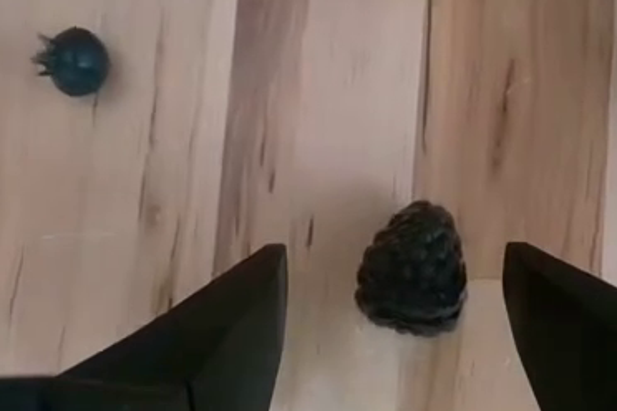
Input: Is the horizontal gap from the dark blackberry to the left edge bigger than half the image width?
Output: yes
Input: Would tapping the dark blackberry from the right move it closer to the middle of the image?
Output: yes
